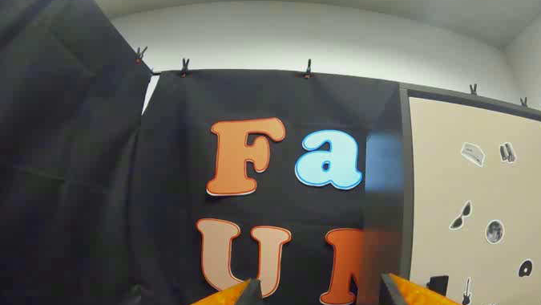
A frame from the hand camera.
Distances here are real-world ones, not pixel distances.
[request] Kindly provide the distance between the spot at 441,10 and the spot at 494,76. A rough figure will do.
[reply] 80 centimeters
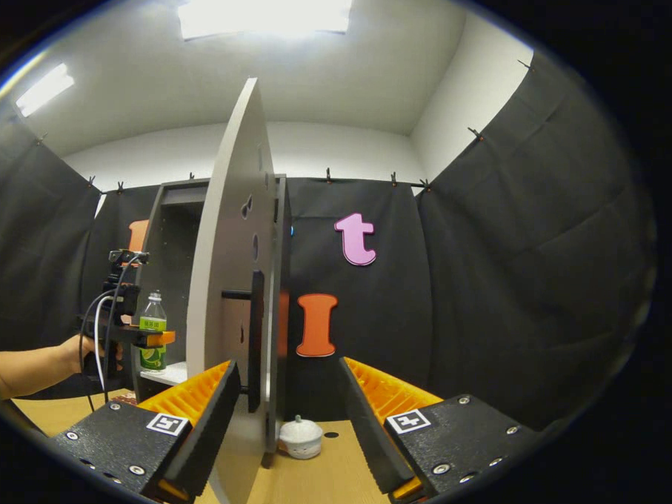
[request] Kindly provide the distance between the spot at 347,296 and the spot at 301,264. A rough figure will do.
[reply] 29 centimeters
